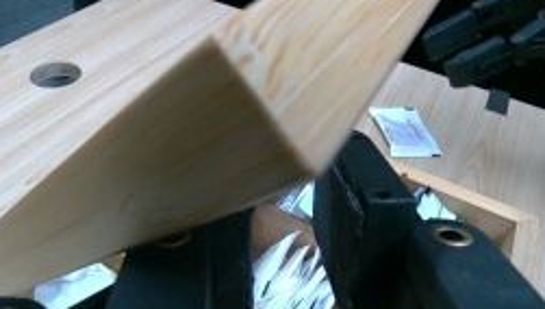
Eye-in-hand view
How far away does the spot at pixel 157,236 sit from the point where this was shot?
2.9 in
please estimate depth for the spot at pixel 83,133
15.8 in
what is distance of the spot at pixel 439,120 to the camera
18.7 in
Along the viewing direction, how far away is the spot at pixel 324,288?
9.1 in
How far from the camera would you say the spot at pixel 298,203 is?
10.4 in
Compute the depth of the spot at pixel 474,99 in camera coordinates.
20.2 in
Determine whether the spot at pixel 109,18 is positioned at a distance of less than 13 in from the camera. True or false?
false
